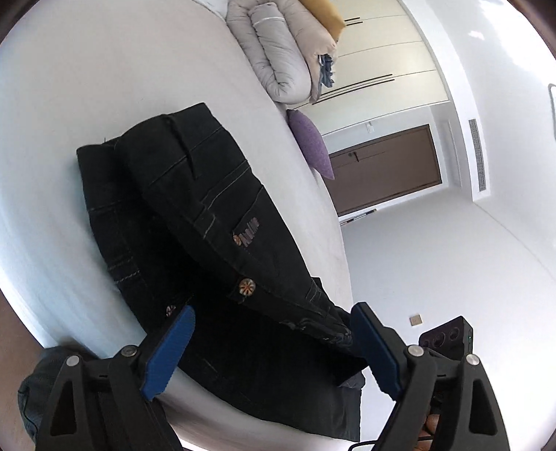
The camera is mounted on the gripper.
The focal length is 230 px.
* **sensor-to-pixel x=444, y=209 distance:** 9.1 feet
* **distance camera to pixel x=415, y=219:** 9.6 feet
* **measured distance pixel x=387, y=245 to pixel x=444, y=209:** 4.0 feet
